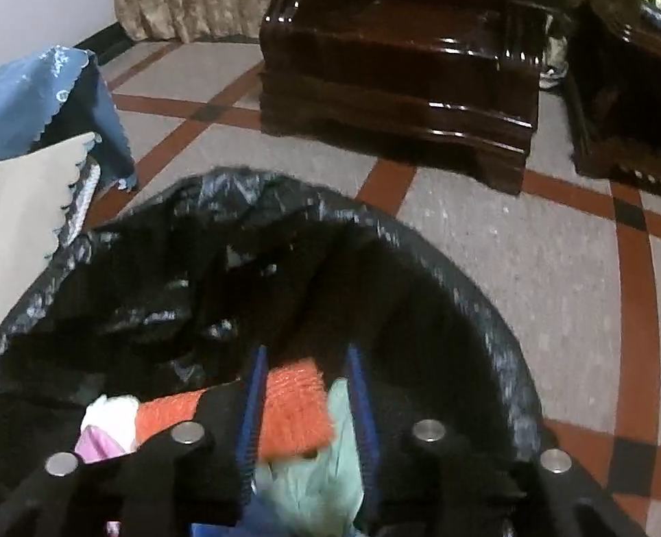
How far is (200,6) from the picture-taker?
6.071ft

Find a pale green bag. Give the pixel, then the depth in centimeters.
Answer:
(330, 477), 25.7 centimeters

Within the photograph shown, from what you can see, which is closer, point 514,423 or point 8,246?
point 514,423

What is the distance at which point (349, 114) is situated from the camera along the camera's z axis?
3.627 ft

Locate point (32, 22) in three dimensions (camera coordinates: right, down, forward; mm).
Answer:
(-1550, -1273, 1510)

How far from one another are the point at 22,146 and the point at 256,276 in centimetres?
68.7

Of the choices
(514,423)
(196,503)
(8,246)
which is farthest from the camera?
(8,246)

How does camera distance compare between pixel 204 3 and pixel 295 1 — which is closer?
pixel 295 1

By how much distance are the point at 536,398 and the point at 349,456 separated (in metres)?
0.135

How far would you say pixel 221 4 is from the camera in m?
1.818

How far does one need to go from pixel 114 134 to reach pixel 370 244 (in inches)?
40.29

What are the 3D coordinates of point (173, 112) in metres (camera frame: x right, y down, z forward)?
(-0.599, -0.594, 1.454)

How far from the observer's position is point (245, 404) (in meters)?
0.094

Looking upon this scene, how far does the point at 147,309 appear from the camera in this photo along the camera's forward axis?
30.5cm

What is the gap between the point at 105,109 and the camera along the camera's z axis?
37.53 inches

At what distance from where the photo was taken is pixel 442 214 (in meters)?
1.025

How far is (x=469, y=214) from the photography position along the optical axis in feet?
3.348

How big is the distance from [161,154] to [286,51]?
54.0 centimetres
